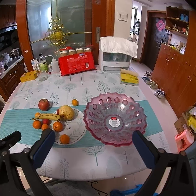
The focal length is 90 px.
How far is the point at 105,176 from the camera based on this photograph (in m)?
0.24

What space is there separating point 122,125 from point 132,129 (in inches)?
2.12

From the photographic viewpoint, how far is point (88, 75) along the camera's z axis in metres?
0.71

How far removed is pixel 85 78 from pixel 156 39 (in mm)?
3030

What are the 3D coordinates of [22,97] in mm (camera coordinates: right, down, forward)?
(-558, -15, 512)

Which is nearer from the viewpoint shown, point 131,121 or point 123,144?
point 123,144

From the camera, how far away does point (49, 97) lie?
524 millimetres

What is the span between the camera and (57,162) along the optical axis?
267 millimetres

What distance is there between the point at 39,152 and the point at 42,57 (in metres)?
0.84

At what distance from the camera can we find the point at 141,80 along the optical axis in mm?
707

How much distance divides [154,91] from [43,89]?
2.09m

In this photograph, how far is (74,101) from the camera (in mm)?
470

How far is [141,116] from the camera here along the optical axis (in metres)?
0.38

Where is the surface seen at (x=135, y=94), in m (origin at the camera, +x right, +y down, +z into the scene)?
(0.250, -0.028, 0.576)

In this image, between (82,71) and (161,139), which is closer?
(161,139)

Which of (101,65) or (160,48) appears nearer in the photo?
(101,65)

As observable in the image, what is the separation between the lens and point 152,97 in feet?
1.86
